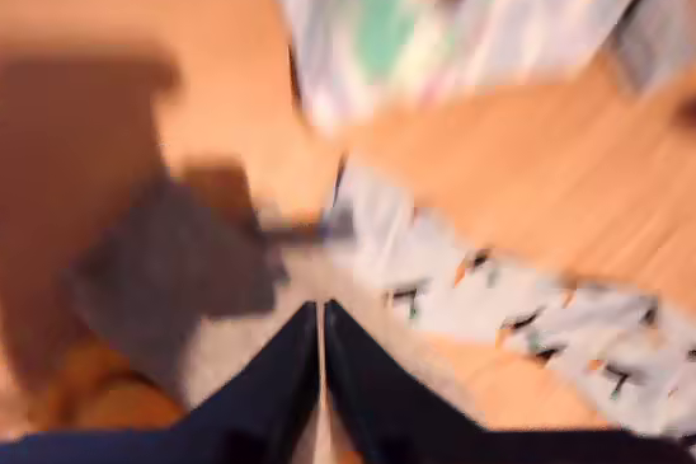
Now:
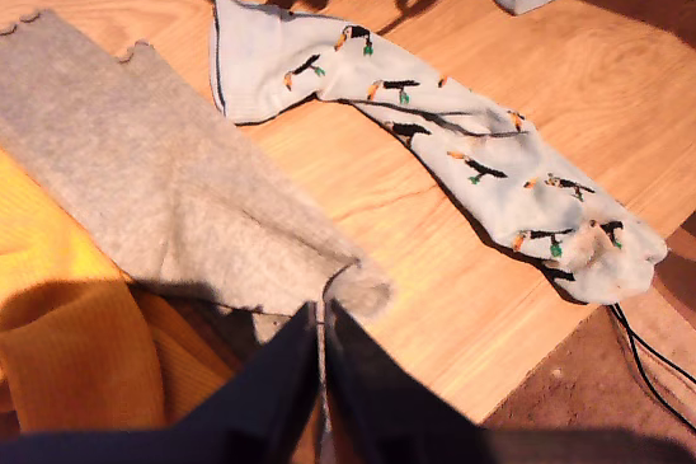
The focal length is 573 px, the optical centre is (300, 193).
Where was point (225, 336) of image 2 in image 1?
out of view
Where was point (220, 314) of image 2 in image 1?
out of view
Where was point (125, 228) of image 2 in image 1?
out of view
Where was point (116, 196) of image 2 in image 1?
hidden
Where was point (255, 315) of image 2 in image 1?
out of view
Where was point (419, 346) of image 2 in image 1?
out of view
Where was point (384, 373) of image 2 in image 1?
on the gripper
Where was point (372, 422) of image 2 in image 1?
on the gripper
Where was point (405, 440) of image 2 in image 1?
on the gripper
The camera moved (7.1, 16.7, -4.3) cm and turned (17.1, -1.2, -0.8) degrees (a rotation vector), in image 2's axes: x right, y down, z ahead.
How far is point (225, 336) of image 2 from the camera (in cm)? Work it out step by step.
In image 1: out of view, so can't triangulate
Depth ≈ 25.5 cm
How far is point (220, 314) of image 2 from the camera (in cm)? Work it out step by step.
In image 1: out of view, so can't triangulate
Depth ≈ 25.9 cm
